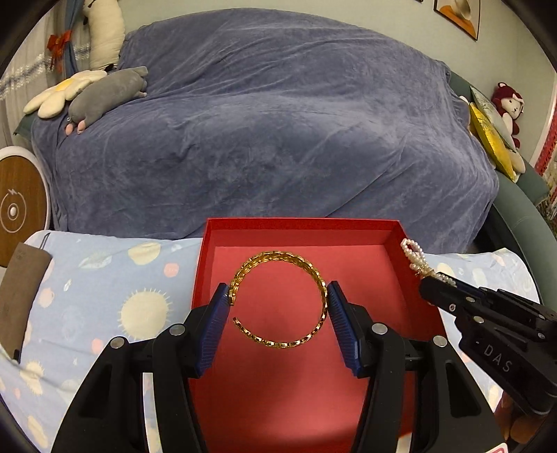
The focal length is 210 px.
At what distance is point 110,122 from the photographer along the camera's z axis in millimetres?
541

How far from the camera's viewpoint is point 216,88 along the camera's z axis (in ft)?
2.432

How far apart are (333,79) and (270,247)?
885mm

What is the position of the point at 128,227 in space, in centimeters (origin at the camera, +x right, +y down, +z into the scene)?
(-61.1, -2.7, 71.8)

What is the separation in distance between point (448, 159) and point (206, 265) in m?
0.912

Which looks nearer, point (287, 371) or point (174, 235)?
point (287, 371)

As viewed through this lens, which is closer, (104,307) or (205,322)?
(205,322)

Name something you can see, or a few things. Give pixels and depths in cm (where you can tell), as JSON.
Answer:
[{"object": "pearl bracelet", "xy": [413, 251]}, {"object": "light blue patterned cloth", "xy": [104, 279], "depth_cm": 20.5}, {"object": "gold chain bangle", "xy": [303, 267]}, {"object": "brown flat case", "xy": [21, 296]}, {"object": "red tray", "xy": [299, 225], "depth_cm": 24.9}, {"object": "blue-covered sofa", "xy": [279, 122], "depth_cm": 57.5}]

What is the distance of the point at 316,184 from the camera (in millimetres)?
644

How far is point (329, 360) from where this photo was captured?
18.6cm

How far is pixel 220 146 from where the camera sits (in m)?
0.574

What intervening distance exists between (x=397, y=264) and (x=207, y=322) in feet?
0.830

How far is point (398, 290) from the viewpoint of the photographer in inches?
9.44

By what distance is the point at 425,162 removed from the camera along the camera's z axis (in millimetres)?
612

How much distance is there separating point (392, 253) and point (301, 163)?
0.427 meters

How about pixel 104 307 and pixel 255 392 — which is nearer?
pixel 255 392

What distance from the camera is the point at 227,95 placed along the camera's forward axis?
0.727 m

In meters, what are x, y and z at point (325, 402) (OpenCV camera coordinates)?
(0.043, 0.160, 0.155)
